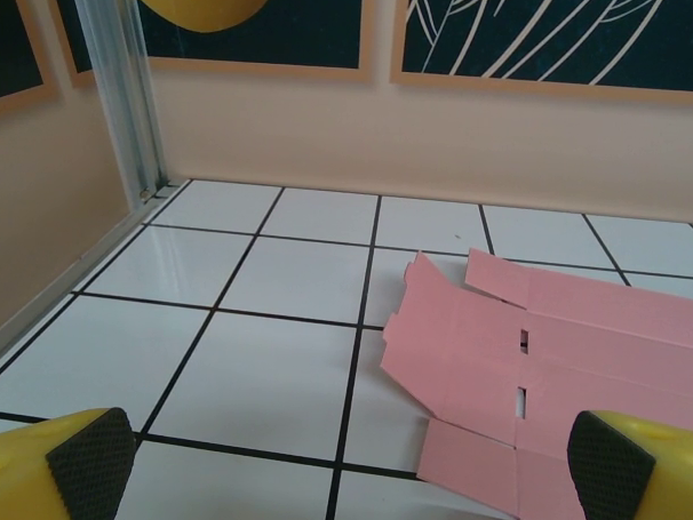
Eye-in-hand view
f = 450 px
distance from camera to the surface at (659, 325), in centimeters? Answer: Roughly 30.8 cm
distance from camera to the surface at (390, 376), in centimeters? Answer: Roughly 24.3 cm
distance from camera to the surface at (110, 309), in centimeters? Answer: Roughly 30.2 cm
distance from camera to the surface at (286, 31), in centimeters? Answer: Roughly 42.9 cm
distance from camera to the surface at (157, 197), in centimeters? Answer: Roughly 48.1 cm
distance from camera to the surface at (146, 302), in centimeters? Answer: Roughly 30.9 cm
